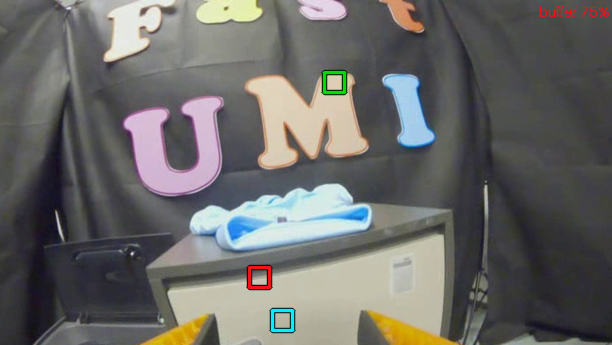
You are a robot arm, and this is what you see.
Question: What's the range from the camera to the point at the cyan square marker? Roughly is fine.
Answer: 27 centimeters from the camera.

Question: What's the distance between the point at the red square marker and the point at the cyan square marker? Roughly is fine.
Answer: Estimated: 6 centimeters.

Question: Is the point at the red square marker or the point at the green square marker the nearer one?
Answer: The point at the red square marker, it seems.

